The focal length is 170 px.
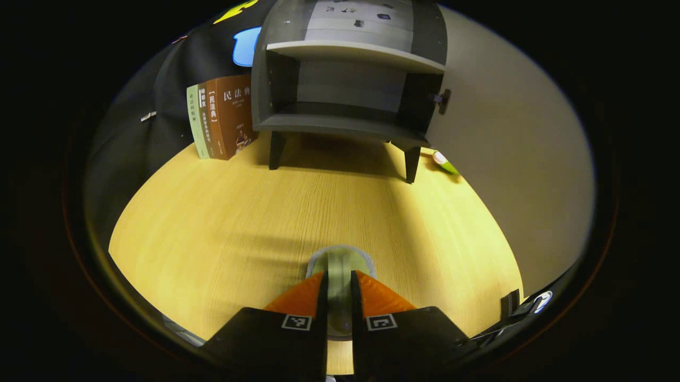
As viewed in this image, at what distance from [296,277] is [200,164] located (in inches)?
17.22

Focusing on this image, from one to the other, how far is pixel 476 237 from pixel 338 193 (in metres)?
0.33

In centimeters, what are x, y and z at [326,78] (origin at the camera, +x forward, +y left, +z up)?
(42.4, 3.7, 41.7)

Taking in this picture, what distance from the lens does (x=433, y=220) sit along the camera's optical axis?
299 mm

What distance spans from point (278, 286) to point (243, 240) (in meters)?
0.10

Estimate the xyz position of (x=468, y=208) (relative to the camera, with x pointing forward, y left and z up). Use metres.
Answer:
(0.342, -0.333, -0.043)

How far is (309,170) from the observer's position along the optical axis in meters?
0.38

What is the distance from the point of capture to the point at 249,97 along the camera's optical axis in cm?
37.6

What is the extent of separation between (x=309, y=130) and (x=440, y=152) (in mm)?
241

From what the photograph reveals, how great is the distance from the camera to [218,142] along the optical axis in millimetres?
344

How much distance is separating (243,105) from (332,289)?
1.698 feet

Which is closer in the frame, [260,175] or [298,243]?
[298,243]

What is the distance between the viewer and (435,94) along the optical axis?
24.9 centimetres

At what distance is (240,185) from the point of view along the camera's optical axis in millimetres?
314

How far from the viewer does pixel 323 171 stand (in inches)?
15.00

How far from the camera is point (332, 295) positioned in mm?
102

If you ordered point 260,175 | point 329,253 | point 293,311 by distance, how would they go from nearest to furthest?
1. point 293,311
2. point 329,253
3. point 260,175

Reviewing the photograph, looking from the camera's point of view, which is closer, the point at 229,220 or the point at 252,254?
the point at 252,254

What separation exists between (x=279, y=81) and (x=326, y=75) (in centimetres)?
19.9

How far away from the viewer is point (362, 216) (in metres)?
0.29

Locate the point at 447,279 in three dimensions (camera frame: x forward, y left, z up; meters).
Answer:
(0.198, -0.176, -0.158)

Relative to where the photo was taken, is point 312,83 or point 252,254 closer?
point 252,254

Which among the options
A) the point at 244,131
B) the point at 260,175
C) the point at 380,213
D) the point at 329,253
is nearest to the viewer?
the point at 329,253
